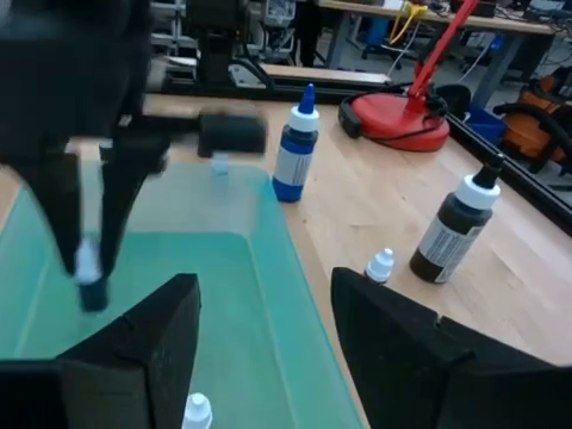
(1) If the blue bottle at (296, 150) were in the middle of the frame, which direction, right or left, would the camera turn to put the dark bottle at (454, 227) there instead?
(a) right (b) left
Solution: (a)
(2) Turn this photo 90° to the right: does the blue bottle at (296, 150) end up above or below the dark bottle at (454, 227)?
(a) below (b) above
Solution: (b)
